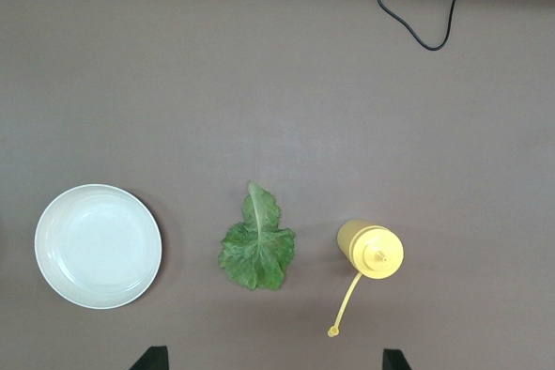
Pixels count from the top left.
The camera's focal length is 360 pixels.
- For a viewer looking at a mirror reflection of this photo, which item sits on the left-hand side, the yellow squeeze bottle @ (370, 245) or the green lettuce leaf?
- the yellow squeeze bottle
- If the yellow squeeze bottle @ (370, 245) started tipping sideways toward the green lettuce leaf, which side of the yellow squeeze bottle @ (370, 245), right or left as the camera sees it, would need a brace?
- left
